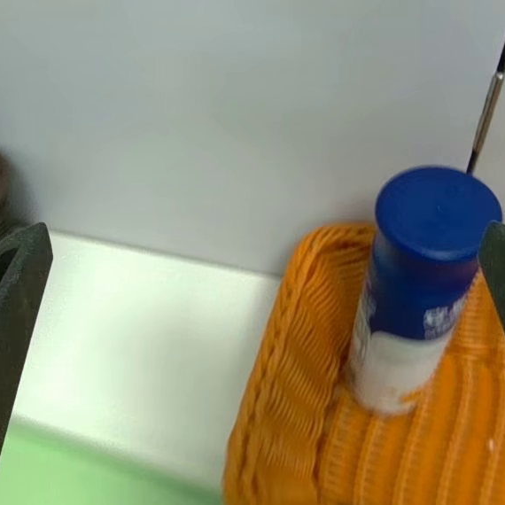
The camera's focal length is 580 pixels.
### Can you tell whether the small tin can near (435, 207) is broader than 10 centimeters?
No.

